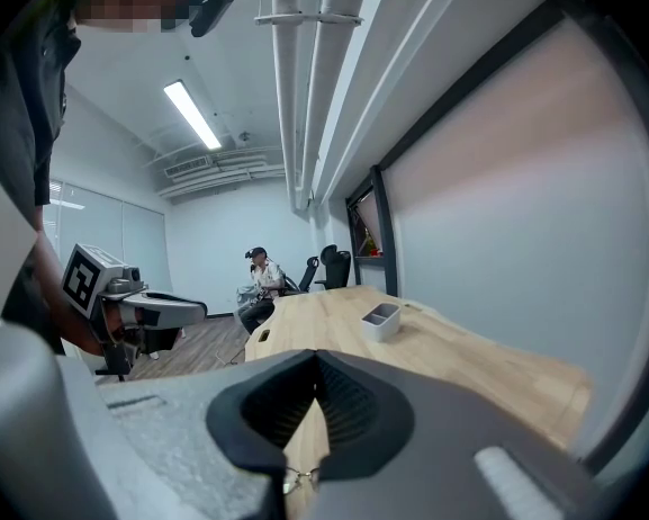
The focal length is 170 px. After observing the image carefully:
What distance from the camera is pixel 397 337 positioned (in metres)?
0.515

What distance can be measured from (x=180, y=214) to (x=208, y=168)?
1.292 m

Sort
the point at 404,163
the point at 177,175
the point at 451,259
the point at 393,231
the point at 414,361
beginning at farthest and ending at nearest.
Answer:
the point at 177,175, the point at 393,231, the point at 404,163, the point at 451,259, the point at 414,361

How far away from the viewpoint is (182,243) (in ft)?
9.931

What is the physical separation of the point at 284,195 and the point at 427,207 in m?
3.057

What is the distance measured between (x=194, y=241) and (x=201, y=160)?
5.518ft

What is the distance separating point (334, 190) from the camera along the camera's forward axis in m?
2.144

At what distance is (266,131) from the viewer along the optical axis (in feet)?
8.308

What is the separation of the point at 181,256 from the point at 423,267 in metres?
4.276

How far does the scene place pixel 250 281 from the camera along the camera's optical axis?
3.291 m

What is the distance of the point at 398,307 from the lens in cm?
55.6

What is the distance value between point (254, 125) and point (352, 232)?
2472 mm

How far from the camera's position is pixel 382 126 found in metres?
0.935

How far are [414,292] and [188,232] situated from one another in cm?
421.1

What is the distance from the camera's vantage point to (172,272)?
2951 mm

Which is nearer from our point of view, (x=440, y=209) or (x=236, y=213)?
(x=440, y=209)

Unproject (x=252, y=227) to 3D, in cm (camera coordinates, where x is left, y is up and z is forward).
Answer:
(150.0, 68.0, 334.3)

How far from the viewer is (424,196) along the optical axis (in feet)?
3.566

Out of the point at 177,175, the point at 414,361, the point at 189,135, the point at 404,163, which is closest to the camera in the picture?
the point at 414,361

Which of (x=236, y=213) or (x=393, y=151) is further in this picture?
(x=236, y=213)

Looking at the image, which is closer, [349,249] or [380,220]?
[380,220]

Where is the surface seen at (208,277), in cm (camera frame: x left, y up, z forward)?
(244.8, -35.8, 313.2)

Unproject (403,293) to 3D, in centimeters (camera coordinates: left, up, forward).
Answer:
(-76.5, -31.7, 155.1)
